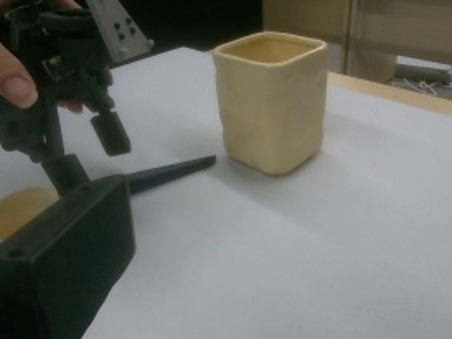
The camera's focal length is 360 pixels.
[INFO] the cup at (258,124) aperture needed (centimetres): 9.6
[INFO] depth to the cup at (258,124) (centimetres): 30.7
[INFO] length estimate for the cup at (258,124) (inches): 5.5
